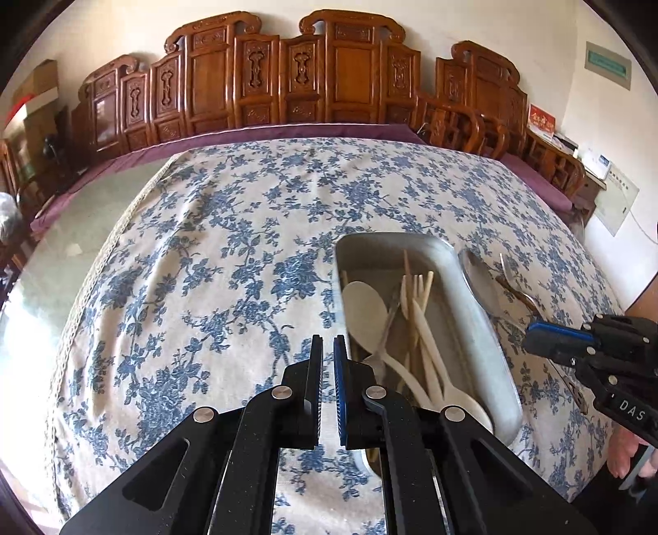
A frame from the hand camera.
[request] Is the camera closer to pixel (315, 245) than to pixel (276, 109)? True or false?
[reply] true
[request] Does pixel (181, 197) lie beyond 20 cm of the camera? True or false?
[reply] true
[request] how far away is pixel (367, 149) from the camera in this shot
Tell me briefly.
[reply] About 52.8 cm from the camera.
[request] Depth of pixel (184, 84) from the viewer? Answer in a sentence.
[reply] The camera is 83.0 cm from pixel (184, 84).
[request] Need depth of pixel (192, 211) from the camera. Tell me briefly.
[reply] About 33.8 cm.
